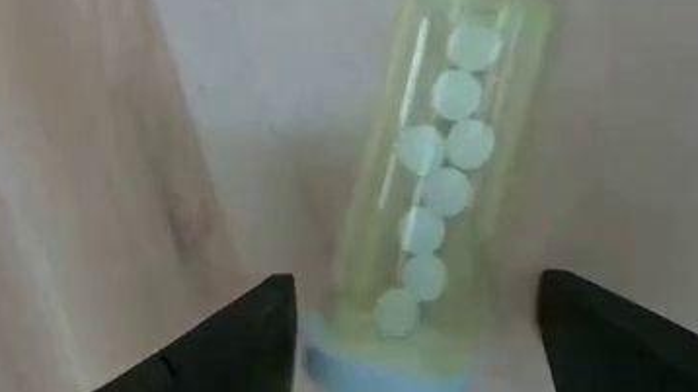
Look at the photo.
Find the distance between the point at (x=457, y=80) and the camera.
10.0cm.
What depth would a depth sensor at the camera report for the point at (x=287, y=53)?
10.6cm.
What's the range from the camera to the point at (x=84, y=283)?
12.4cm.
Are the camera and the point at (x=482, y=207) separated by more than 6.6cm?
Yes.
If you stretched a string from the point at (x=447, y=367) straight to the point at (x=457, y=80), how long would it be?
4.9cm.
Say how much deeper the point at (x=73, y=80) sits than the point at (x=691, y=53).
2.2cm.
